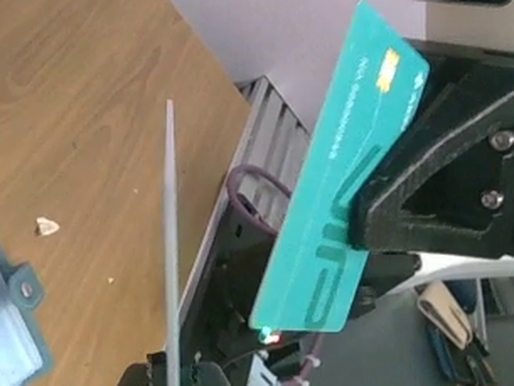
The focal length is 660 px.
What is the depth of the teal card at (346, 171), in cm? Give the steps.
Physical size ≈ 8.5 cm
Edges: (294, 329), (393, 32)
Apparent size = √((393 − 294)² + (329 − 32)²) = 313 px
Distance = focal length × physical size ÷ apparent size = 660 × 8.5 ÷ 313 = 17.9 cm
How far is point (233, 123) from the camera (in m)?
0.676
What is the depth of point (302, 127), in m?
0.802
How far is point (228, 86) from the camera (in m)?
0.700
